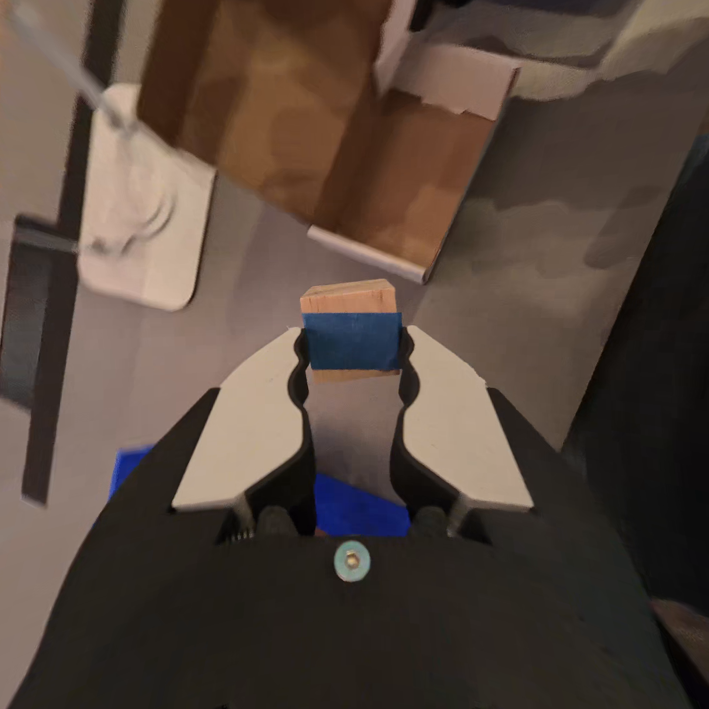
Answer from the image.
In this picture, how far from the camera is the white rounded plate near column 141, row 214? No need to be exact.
33 centimeters

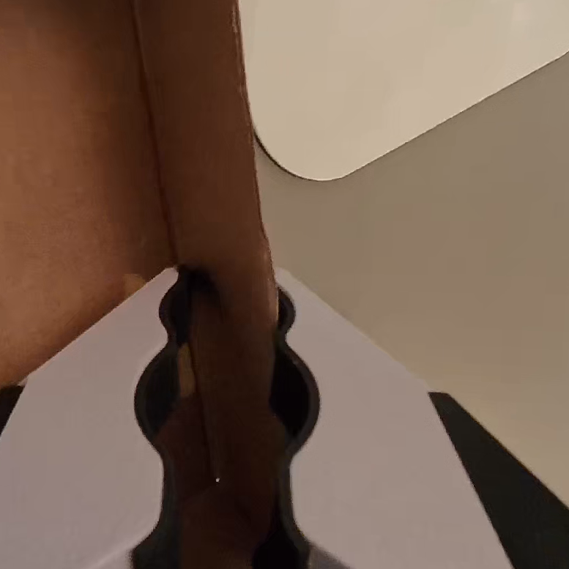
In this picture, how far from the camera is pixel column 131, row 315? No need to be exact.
11 centimeters

